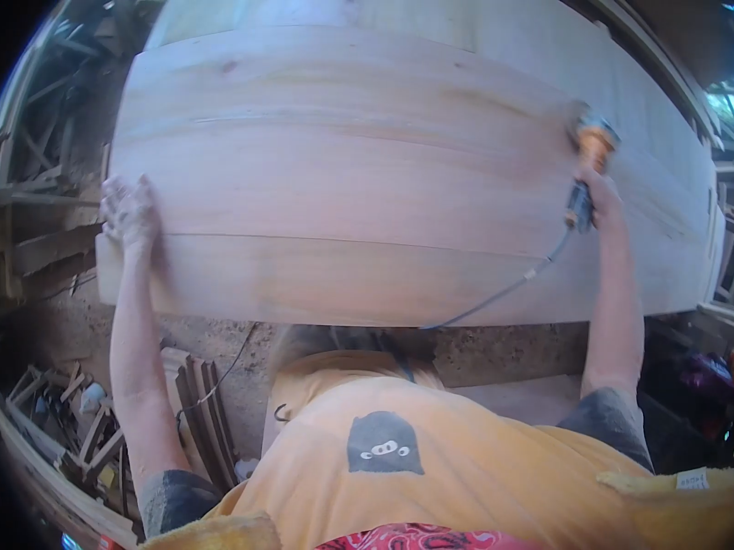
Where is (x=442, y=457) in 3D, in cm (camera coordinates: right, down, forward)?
(6.3, 16.3, 20.7)

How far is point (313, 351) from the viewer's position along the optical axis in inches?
24.76

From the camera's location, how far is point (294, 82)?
0.349 metres

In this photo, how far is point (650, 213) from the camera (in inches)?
17.53

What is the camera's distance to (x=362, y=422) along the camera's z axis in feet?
0.967

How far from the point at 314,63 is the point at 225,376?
4.659 feet

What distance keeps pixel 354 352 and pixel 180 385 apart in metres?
0.949

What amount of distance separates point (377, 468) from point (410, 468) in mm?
29

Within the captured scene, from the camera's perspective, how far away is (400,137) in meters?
0.392

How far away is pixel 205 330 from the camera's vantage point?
1229mm

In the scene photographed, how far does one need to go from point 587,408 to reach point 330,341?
0.563 metres

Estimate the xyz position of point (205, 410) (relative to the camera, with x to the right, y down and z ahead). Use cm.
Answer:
(-88.1, 71.0, 119.9)

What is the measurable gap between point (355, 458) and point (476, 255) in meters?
0.352

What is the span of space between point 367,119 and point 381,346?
0.524 m

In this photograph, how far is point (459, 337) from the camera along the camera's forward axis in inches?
57.34

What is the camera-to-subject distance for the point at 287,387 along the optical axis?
0.541 meters

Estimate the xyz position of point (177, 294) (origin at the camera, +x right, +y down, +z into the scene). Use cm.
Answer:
(-33.6, 3.4, 41.4)

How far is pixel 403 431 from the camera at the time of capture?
0.259 metres
